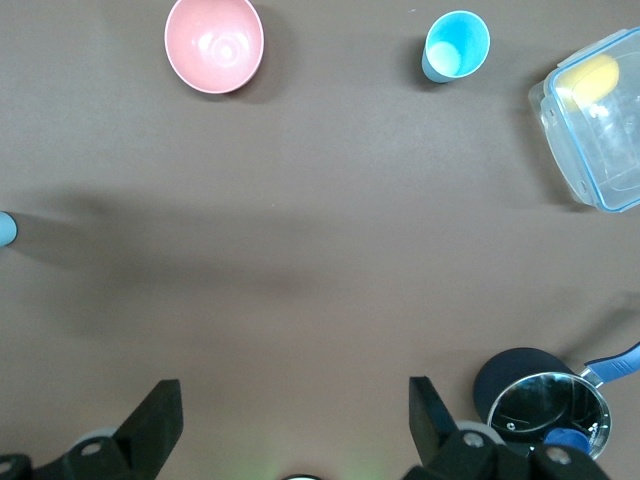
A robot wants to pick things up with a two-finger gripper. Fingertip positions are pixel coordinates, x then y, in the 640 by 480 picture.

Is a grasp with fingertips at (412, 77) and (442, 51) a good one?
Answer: Yes

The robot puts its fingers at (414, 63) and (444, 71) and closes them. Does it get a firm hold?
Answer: No

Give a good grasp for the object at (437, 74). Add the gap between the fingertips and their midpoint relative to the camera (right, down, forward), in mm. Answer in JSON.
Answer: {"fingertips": [[422, 76], [437, 62]], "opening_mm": 26, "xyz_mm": [144, -229, 513]}

